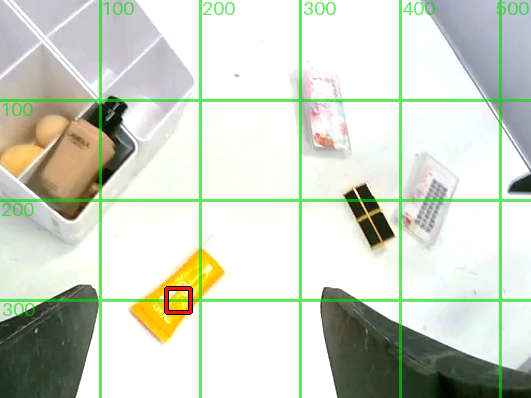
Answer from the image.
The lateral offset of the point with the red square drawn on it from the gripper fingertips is 1.4 in left.
